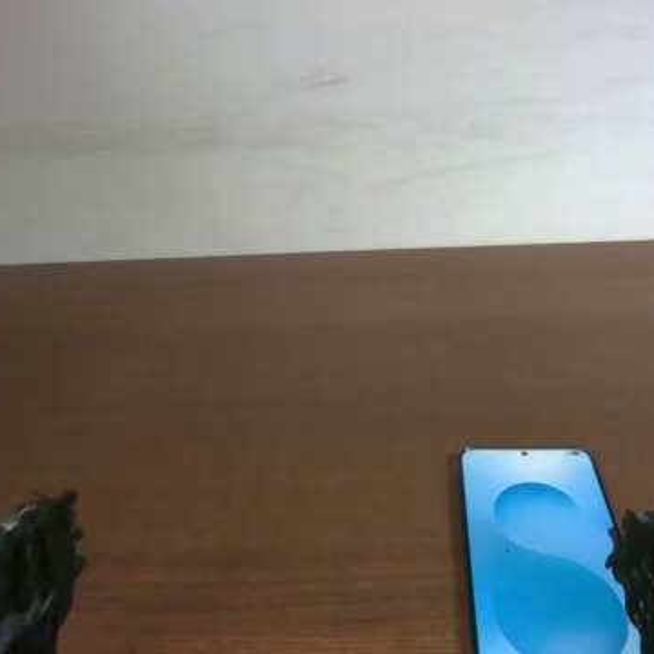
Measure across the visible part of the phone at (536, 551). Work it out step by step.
Real size ≈ 7.0 cm
Endpoints: (470, 557), (613, 546)
Size in pixels = sqrt((613 - 470)^2 + (557 - 546)^2) = 143 px
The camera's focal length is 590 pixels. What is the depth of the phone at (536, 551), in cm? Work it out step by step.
Depth = focal length * real size / size in pixels = 590 * 7.0 / 143 = 28.9 cm
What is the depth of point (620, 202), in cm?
59.4
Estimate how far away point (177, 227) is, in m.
0.618
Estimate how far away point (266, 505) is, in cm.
32.6
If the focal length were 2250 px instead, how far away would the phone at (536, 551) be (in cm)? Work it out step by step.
Depth = focal length * real size / size in pixels = 2250 * 7.0 / 143 = 110.1 cm
